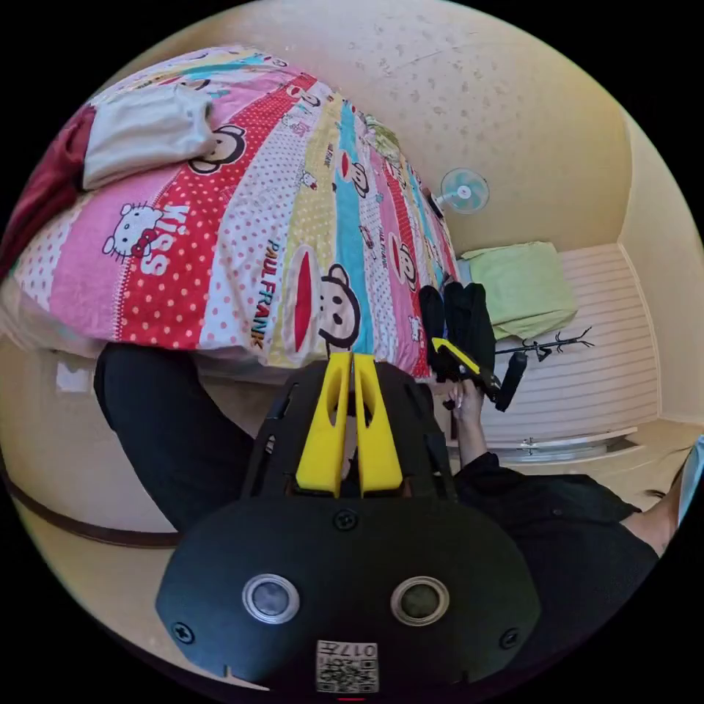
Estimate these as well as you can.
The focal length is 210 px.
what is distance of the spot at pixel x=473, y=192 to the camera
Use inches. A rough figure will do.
42
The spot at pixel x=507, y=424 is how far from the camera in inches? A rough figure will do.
82
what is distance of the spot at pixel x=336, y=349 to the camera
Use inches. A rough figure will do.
14
